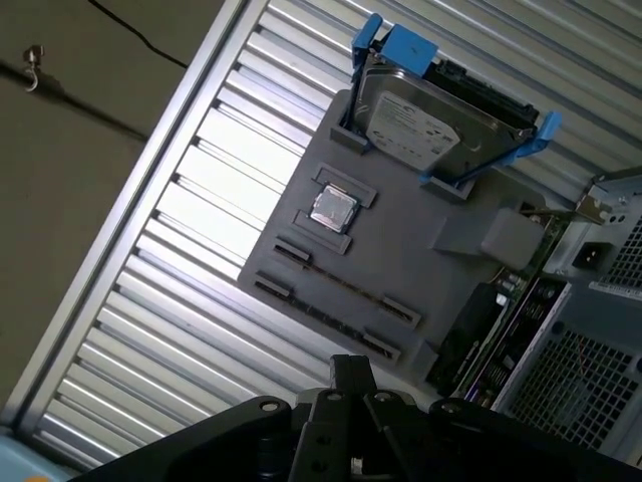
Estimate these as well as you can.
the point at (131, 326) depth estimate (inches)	14.7
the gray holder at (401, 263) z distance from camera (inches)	14.2
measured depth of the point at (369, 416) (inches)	4.2
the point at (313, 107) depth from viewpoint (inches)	14.4
